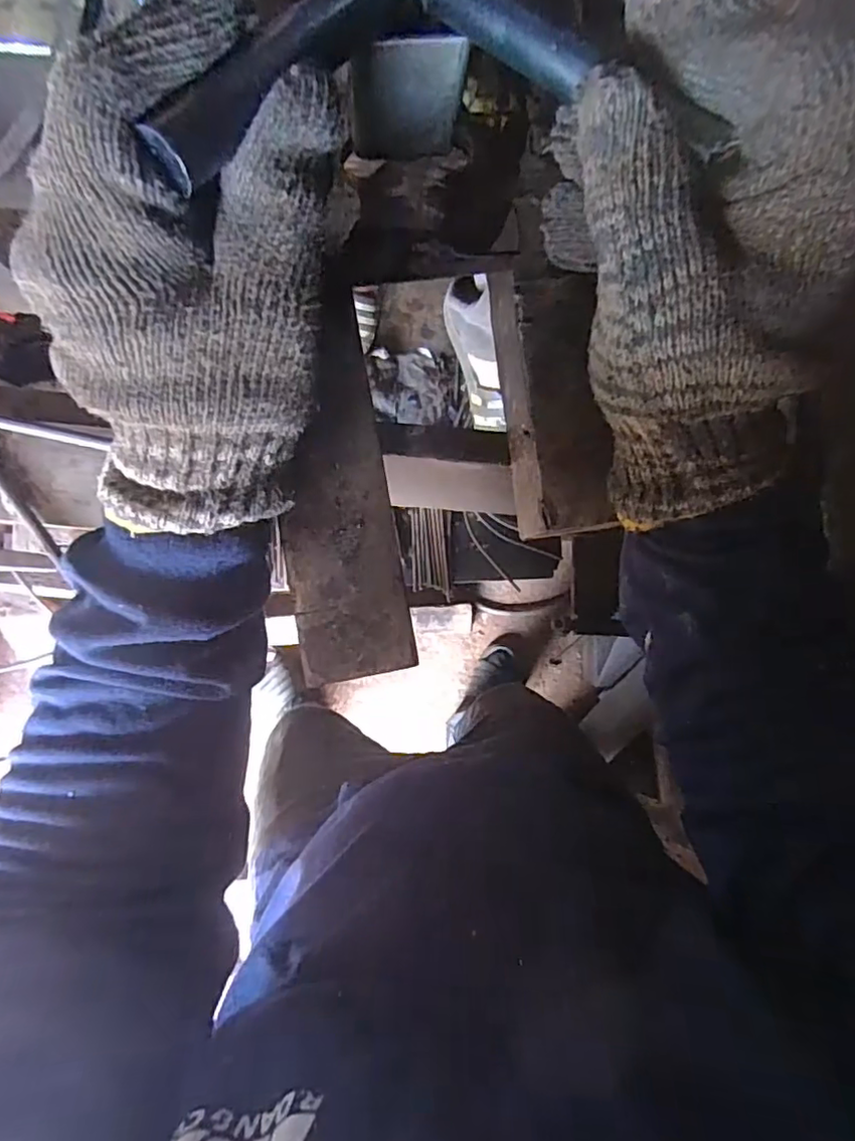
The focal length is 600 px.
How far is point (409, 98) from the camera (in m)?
0.221
